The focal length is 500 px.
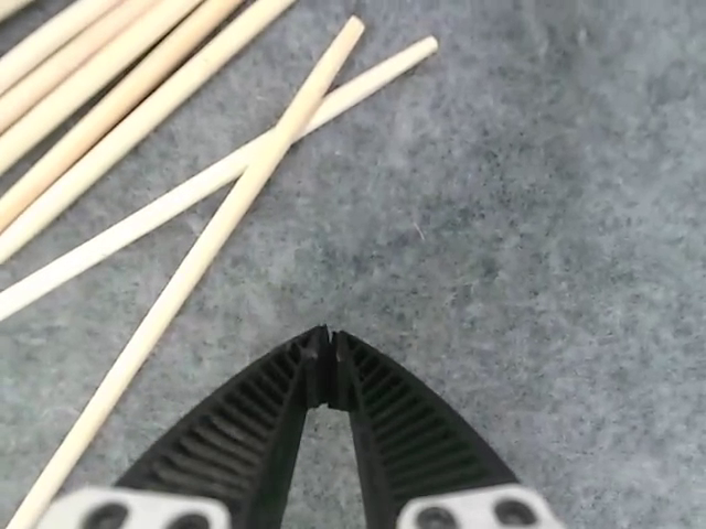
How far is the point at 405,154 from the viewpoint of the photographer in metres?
0.144

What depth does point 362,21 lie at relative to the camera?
0.136 m

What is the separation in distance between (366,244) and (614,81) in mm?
86

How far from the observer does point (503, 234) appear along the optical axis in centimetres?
15.0

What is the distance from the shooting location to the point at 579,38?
144mm

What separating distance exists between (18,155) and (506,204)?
0.134 meters

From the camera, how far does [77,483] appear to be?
14.2 cm

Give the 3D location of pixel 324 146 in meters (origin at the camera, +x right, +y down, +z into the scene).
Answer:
(-0.007, -0.032, 0.140)

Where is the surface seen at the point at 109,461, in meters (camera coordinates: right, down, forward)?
(-0.068, 0.057, 0.143)

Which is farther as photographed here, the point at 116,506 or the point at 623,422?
the point at 623,422

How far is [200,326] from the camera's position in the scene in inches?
5.62

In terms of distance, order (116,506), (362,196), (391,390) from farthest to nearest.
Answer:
(362,196) > (391,390) > (116,506)

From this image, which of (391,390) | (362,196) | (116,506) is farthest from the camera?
(362,196)

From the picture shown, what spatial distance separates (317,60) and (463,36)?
0.042 meters

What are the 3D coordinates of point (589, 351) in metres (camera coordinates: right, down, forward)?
(0.075, 0.028, 0.157)

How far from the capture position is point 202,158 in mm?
137

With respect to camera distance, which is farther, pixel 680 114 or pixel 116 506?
pixel 680 114

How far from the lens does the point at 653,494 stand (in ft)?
0.542

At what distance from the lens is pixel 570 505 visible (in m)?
0.162

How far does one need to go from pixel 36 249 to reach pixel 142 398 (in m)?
0.050

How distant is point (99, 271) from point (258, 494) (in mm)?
85

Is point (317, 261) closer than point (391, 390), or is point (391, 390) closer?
point (391, 390)
